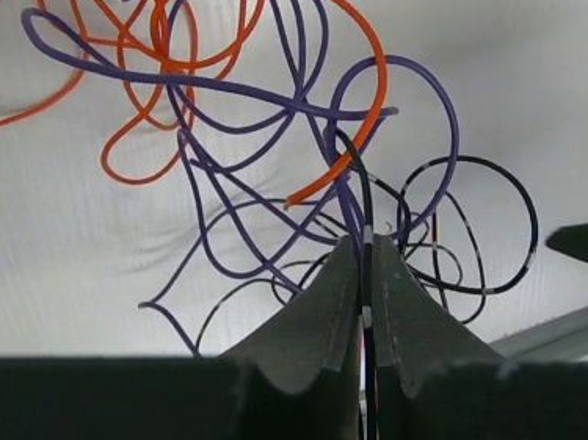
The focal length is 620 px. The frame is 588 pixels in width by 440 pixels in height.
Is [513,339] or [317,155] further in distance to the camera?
[513,339]

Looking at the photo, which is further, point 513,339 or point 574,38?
point 513,339

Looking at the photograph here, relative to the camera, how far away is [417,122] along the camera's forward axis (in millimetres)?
277

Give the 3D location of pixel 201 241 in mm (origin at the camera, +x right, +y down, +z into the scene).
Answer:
(-40, 9, 266)

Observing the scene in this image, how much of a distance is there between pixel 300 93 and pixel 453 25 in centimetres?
7.7

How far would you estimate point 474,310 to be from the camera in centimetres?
33.6

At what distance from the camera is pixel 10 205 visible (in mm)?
234

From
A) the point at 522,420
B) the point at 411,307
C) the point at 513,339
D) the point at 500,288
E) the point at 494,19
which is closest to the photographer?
the point at 522,420

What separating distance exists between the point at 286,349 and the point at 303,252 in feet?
0.67

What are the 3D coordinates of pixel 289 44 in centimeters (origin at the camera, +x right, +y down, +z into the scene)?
(-0.3, -7.1, 24.4)

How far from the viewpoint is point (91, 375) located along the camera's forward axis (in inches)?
1.34

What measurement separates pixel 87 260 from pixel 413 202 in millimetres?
147

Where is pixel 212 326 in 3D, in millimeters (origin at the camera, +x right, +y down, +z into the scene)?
(-38, 48, 285)

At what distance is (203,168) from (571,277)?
235 millimetres

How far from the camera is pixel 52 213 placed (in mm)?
240

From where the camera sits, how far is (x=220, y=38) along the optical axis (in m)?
0.23

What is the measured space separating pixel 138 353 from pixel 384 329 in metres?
0.21

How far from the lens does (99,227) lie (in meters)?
0.25

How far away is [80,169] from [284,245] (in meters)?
0.09

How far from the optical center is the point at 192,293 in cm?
27.4

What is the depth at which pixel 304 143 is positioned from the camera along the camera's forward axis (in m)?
0.26

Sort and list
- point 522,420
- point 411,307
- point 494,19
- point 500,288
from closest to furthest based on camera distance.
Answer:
point 522,420 < point 411,307 < point 494,19 < point 500,288

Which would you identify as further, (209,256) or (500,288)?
(500,288)
